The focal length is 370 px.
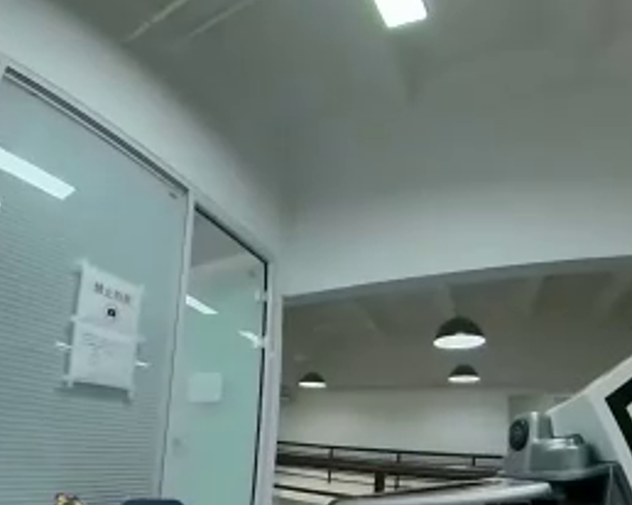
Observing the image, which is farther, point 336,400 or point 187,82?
point 336,400

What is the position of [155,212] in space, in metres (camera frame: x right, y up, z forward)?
(-0.714, 0.219, 1.656)

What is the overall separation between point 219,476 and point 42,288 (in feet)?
4.601

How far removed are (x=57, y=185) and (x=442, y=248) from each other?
84.11 inches

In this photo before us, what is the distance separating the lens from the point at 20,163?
1.051 m

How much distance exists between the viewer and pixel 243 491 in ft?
6.247

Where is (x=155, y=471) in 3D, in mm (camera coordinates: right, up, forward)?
(-627, -899, 1245)

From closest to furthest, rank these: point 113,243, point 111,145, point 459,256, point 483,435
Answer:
point 113,243 → point 111,145 → point 459,256 → point 483,435

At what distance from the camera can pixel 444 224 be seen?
8.372 feet

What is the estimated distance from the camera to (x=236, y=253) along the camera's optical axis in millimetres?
2346

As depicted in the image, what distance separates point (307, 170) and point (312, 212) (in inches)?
15.93

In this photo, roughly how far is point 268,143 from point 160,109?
1.251 metres

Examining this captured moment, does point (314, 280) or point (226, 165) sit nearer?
point (226, 165)

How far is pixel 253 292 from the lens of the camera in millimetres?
2466

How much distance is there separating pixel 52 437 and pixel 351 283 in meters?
2.043

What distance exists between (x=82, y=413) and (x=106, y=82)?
1.476 meters

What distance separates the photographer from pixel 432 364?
4.888m

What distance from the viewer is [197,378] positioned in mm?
1704

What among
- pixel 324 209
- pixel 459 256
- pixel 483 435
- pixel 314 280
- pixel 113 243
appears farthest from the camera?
pixel 483 435

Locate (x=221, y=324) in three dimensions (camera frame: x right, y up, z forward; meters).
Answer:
(-0.513, -0.391, 2.025)

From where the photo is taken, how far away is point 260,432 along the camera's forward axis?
7.118ft

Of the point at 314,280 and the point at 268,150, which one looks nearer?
the point at 314,280

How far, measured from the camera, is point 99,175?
1387mm
